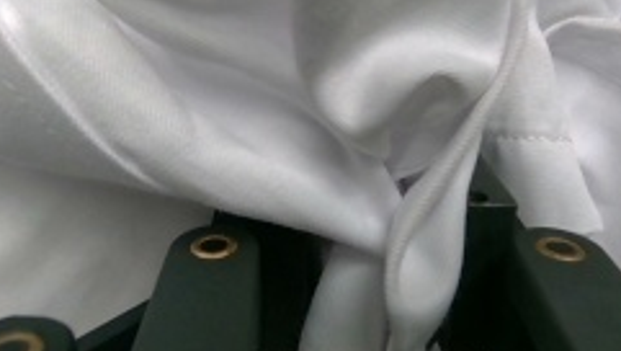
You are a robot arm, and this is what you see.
Question: Depth reading at pixel <143, 176> (inches)?
Answer: Roughly 3.1 inches.

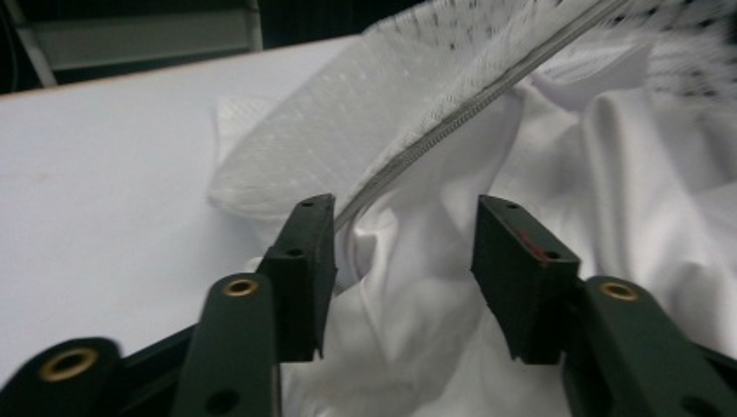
Question: Depth reading at pixel <207, 18> (inches)?
Answer: Roughly 57.1 inches.

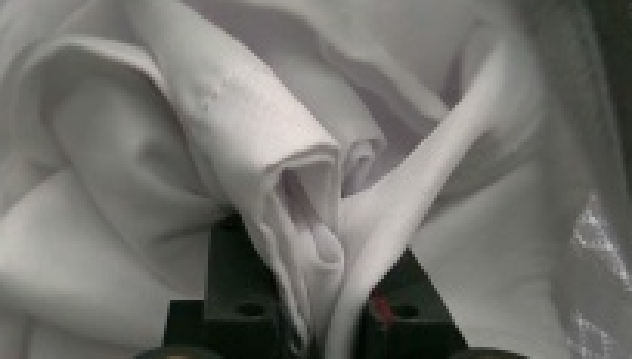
Question: Depth reading at pixel <131, 314> (inches)?
Answer: Roughly 4.7 inches.

